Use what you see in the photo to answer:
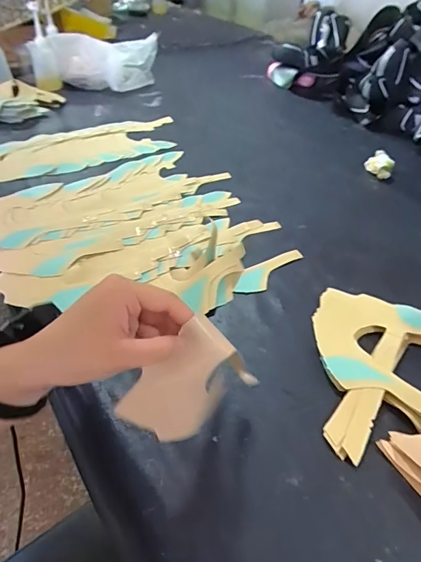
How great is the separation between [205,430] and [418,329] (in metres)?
0.290

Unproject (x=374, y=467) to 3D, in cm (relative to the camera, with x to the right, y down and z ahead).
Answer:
(15.2, 17.3, 36.0)

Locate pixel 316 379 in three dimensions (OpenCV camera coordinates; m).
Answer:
(0.118, 0.109, 0.428)

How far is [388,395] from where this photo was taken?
40.1 cm

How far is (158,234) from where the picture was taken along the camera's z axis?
23.83 inches

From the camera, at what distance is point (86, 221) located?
60.5 cm

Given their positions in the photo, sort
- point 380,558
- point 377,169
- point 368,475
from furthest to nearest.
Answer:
point 377,169 > point 368,475 > point 380,558

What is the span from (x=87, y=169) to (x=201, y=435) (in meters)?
0.557

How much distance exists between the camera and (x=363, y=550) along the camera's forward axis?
0.313m

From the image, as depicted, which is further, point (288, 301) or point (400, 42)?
point (400, 42)

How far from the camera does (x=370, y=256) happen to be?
606 mm

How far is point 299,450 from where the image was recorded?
14.48 inches

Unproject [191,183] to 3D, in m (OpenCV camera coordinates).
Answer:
(-0.036, -0.182, 0.724)

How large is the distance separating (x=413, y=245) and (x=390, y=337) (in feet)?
0.753

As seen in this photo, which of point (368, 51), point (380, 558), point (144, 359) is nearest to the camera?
point (144, 359)

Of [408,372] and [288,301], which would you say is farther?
[288,301]

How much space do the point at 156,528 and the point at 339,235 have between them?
0.497 meters

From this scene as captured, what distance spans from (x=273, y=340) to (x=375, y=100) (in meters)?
0.757

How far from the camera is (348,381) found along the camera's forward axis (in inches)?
16.33

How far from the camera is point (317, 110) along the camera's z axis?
102.3 centimetres

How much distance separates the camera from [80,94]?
1.046 metres

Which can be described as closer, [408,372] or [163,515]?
[163,515]

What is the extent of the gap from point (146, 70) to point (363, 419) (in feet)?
3.446
